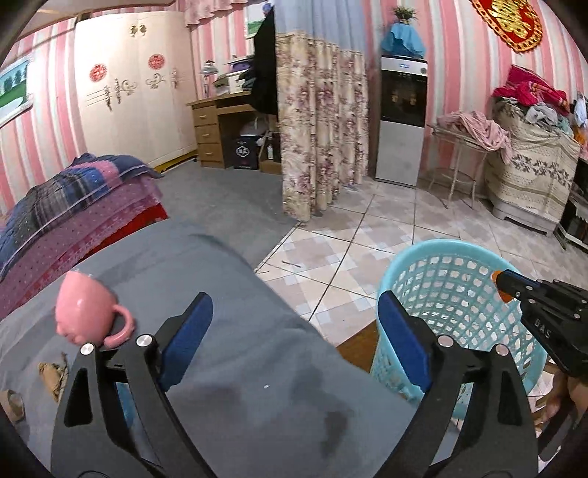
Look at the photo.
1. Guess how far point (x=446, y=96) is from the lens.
1.299 meters
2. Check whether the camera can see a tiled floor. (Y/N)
Y
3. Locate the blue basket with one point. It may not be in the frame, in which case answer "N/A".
(x=450, y=250)
